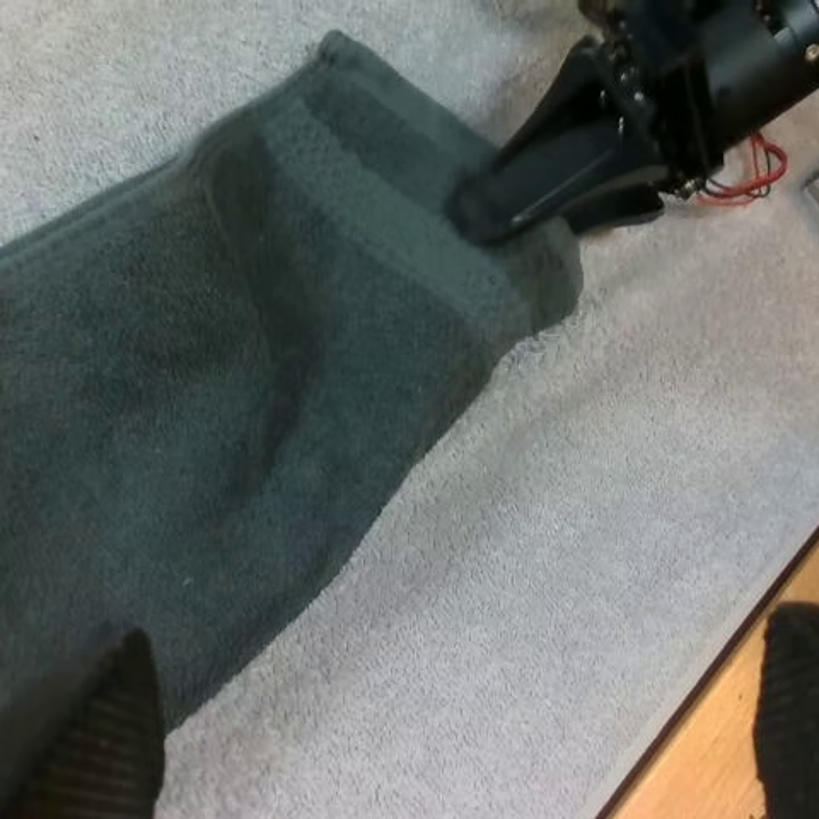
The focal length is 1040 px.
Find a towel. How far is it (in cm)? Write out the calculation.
Position in the image: (147, 418)
Endpoints: (85, 203), (320, 589)
Apparent span = sqrt((320 - 85)^2 + (589 - 203)^2) = 452 px
Physical span ≈ 15.0 cm
Depth = focal length * physical span / apparent span = 1040 * 15.0 / 452 = 34.5 cm
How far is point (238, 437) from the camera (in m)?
0.34
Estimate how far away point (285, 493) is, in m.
0.35
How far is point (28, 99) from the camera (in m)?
0.35
